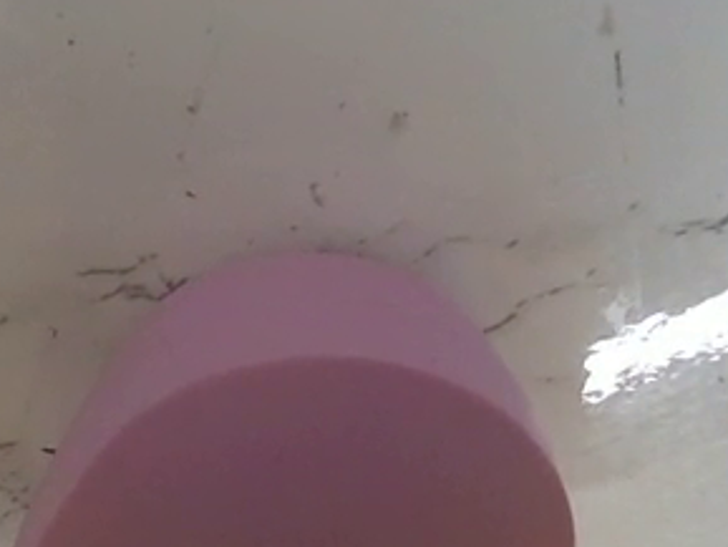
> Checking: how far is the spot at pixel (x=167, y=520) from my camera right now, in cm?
Roughly 6.9 cm from the viewpoint.
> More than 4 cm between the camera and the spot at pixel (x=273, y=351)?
yes
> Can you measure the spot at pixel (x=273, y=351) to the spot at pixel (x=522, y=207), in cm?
Roughly 3.1 cm in a straight line.
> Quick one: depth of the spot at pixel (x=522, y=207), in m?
Depth: 0.088 m.
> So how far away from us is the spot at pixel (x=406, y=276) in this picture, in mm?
Close to 85 mm.
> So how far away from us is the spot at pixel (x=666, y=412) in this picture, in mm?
99 mm or so.
